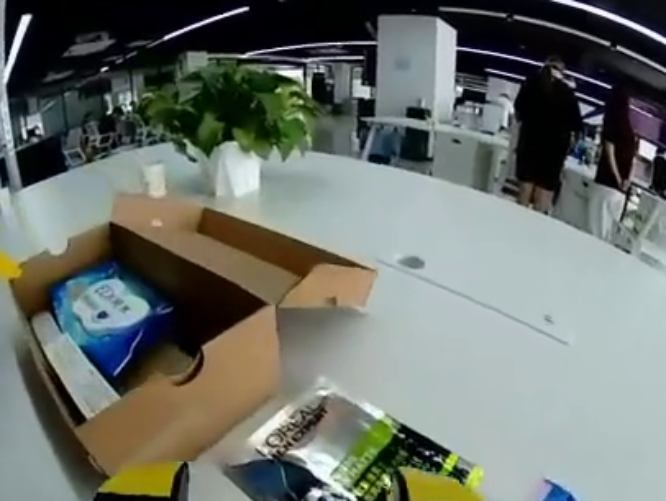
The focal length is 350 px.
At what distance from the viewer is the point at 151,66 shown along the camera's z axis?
17.693 feet

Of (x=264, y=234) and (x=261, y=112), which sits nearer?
(x=264, y=234)

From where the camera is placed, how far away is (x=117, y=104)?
5129 mm

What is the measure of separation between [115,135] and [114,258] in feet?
19.193

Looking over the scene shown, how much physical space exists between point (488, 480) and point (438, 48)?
19.546 ft

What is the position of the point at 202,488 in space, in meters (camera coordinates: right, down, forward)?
(-0.086, 0.161, 0.183)

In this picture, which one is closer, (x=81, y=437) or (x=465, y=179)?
(x=81, y=437)

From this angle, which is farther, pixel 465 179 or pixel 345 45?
pixel 345 45

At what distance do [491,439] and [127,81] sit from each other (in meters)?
7.211

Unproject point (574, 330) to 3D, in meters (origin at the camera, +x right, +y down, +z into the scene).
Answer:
(0.333, 0.091, 0.379)

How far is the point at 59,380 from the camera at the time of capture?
0.185 metres

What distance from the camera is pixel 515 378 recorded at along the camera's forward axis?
11.84 inches

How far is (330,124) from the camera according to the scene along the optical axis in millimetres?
6058

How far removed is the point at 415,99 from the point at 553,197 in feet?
11.292

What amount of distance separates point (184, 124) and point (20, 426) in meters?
0.630

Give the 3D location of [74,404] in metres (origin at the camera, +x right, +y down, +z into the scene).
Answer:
(-0.173, 0.098, 0.168)

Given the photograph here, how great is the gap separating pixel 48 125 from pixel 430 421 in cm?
688.0

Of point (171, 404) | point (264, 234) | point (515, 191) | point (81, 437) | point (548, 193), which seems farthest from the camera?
point (515, 191)

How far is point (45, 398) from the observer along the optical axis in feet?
0.729

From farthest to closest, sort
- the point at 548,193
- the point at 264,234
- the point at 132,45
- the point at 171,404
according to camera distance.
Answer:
the point at 132,45, the point at 548,193, the point at 264,234, the point at 171,404

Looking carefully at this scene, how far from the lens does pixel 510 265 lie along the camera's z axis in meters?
0.534

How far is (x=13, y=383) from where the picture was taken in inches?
8.93

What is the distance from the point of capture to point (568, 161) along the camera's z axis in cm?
254.9
